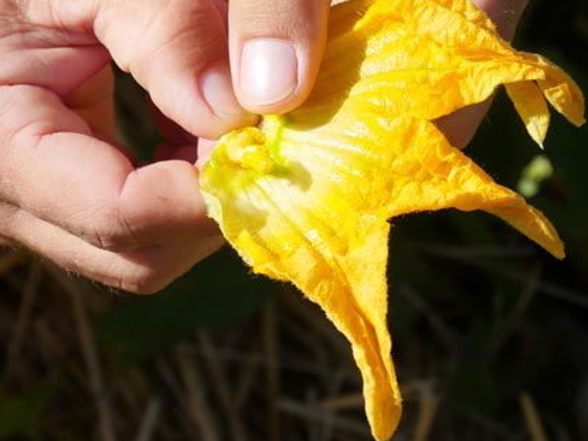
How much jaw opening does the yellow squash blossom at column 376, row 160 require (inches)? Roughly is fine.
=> Best guess: 3 inches.
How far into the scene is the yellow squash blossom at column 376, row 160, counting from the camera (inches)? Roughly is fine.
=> That's 22 inches.
